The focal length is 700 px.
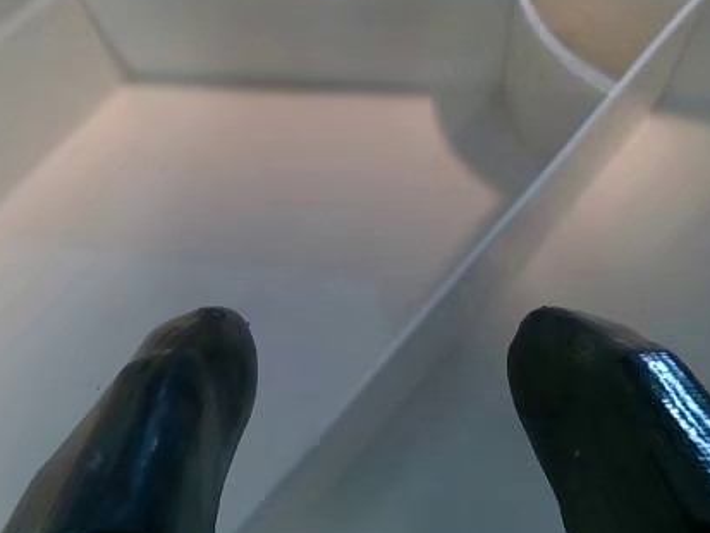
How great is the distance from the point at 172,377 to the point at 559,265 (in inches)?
3.37

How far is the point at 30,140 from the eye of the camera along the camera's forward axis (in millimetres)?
166

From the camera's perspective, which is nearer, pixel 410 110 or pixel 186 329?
pixel 186 329

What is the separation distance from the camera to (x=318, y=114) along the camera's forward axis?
16.5 centimetres

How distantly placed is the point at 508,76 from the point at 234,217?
0.066 metres

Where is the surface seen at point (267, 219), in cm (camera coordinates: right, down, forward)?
(-2.0, -1.1, 15.6)

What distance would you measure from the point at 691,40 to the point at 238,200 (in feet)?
0.315

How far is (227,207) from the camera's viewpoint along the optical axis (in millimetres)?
158

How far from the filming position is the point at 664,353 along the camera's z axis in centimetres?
7.5

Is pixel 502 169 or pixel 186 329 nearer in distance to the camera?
pixel 186 329

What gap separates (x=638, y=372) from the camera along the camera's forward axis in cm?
7.2

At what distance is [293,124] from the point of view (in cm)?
16.4

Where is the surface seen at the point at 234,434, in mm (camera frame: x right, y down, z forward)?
(-16, 22, 92)

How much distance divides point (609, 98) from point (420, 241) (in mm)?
47

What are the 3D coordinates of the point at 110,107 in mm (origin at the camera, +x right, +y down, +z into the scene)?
(-62, -40, 173)

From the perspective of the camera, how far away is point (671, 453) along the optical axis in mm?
64

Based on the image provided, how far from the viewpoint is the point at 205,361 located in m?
0.079

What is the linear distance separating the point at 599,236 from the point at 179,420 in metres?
0.091

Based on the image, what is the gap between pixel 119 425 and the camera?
6.6 cm

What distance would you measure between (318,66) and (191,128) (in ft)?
0.111
